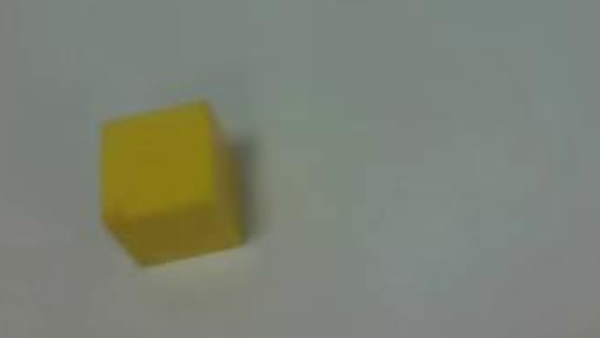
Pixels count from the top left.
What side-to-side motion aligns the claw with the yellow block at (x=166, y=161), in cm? 3.7 cm to the left
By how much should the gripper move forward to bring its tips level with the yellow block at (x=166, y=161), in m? 0.237 m
